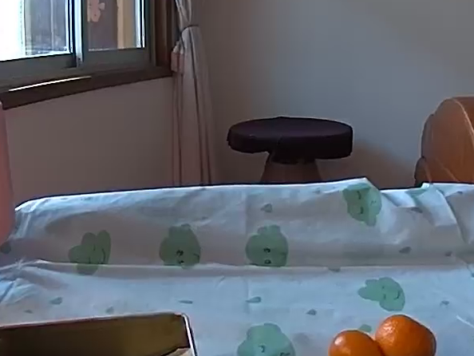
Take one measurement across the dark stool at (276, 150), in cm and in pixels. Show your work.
Real size ≈ 55.1 cm
Endpoints: (232, 150), (352, 150)
Size in the image = 352 - 232 = 120 px
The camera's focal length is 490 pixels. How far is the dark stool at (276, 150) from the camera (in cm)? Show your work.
Depth = focal length * real size / size in the image = 490 * 55.1 / 120 = 225.0 cm
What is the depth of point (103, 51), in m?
1.93
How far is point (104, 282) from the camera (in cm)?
45.1
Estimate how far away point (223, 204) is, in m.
0.54
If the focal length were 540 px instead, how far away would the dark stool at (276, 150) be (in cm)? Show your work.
Depth = focal length * real size / size in the image = 540 * 55.1 / 120 = 247.9 cm
